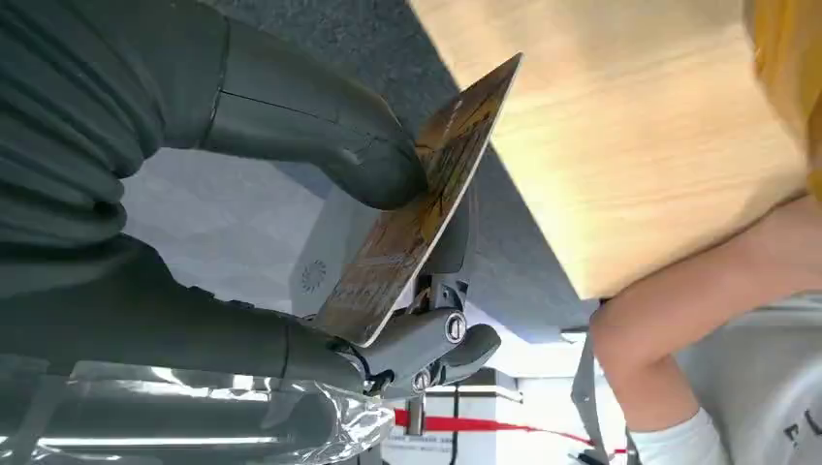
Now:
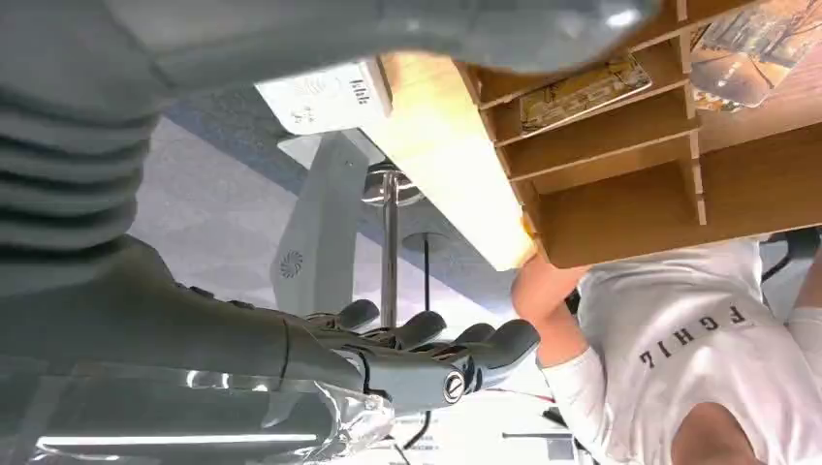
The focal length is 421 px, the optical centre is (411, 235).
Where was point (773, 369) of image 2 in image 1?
out of view
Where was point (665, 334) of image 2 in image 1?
[815, 401]
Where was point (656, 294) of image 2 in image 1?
[804, 341]
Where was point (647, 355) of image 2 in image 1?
[794, 429]
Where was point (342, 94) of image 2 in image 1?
out of view
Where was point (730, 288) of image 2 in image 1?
out of view
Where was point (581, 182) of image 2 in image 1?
out of view
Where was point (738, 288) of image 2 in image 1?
out of view
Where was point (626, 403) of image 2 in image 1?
out of view
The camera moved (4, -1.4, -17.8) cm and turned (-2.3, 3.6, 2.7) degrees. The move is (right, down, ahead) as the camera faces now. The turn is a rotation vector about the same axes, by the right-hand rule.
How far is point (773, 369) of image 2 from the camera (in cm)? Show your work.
Match in image 1: out of view, so can't triangulate
Estimated depth ≈ 70.7 cm
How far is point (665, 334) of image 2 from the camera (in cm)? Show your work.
Match in image 1: (815, 401)
Lens distortion: small
Corrected for the turn = (815, 401) rotated by (2.3, -3.6, -2.7) degrees = (768, 356)
Parallax in x = 768 − 665 = 103 px
Pixels from centre = 768 − 411 = 357 px
Depth = (focal length × move right − pixels from centre × move ahead) ÷ parallax = (421 × 4 − 357 × (-17.8)) ÷ 103 = (1684 − (-6354.6)) ÷ 103 = 8038.6 ÷ 103 = 78.0 cm
